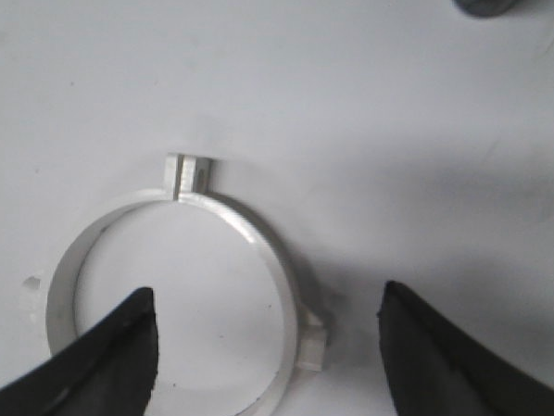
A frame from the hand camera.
From the viewpoint of this photo, the spot at (179, 114) is 21.5 cm away.
The spot at (403, 37) has a depth from the camera of 19.7 cm.
Depth-wise, of the spot at (73, 272) and the spot at (551, 60), the nearer is the spot at (551, 60).
The camera is separated from the spot at (304, 308) by 20.8 cm.
The distance between the lens and the spot at (416, 186) is 20.0 cm.
Looking through the camera, the spot at (522, 303) is about 19.6 cm away.
